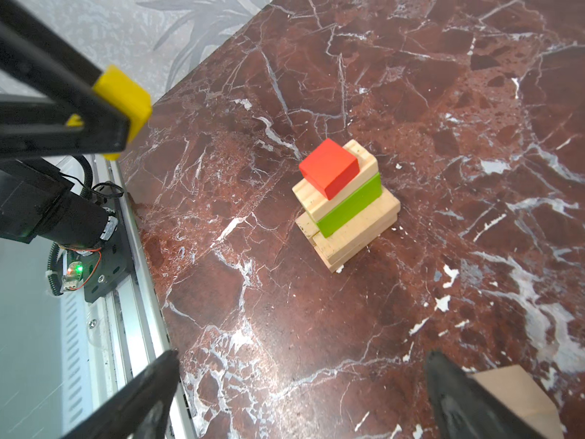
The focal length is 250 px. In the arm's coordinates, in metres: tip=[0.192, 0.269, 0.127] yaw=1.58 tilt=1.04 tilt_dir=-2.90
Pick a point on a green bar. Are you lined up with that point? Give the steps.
Green bar: pixel (368, 192)
Where the gripper would land, going straight down: (351, 369)
Error right in the image: about 0.035 m
Error up in the image: about 0.114 m
Image right, in the arm's axes = (cos(yaw), sin(yaw)) = (cos(1.58), sin(1.58)) = (-0.009, 1.000)
Image up, in the arm's axes = (-sin(yaw), cos(yaw)) = (-1.000, -0.009)
Move = error right * image right + error up * image up = 0.035 * (-0.009, 1.000) + 0.114 * (-1.000, -0.009) = (-0.114, 0.034) m
Target = tip + move = (0.192, 0.269) + (-0.114, 0.034) = (0.078, 0.303) m
Length of the move = sqrt((-0.114)^2 + 0.034^2) = 0.119 m
Lined up (within 0.02 m)? 0.119 >= 0.02, so no
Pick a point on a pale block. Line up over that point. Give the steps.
Pale block: pixel (316, 205)
Where the gripper would land, going straight down: (351, 369)
Error right in the image: about -0.001 m
Error up in the image: about 0.095 m
Image right, in the arm's axes = (cos(yaw), sin(yaw)) = (cos(1.58), sin(1.58)) = (-0.009, 1.000)
Image up, in the arm's axes = (-sin(yaw), cos(yaw)) = (-1.000, -0.009)
Move = error right * image right + error up * image up = -0.001 * (-0.009, 1.000) + 0.095 * (-1.000, -0.009) = (-0.095, -0.002) m
Target = tip + move = (0.192, 0.269) + (-0.095, -0.002) = (0.097, 0.267) m
Length of the move = sqrt((-0.095)^2 + (-0.002)^2) = 0.095 m
Lined up before moving (within 0.02 m)? 0.095 >= 0.02, so no
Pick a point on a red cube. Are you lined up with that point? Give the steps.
Red cube: pixel (328, 168)
Where the gripper would land, going straight down: (351, 369)
Error right in the image: about 0.013 m (as if seen from straight overhead; perspective puts the point's pixel left of the landing spot)
Error up in the image: about 0.109 m
Image right, in the arm's axes = (cos(yaw), sin(yaw)) = (cos(1.58), sin(1.58)) = (-0.009, 1.000)
Image up, in the arm's axes = (-sin(yaw), cos(yaw)) = (-1.000, -0.009)
Move = error right * image right + error up * image up = 0.013 * (-0.009, 1.000) + 0.109 * (-1.000, -0.009) = (-0.109, 0.012) m
Target = tip + move = (0.192, 0.269) + (-0.109, 0.012) = (0.083, 0.281) m
Length of the move = sqrt((-0.109)^2 + 0.012^2) = 0.110 m
Lined up (within 0.02 m)? 0.110 >= 0.02, so no
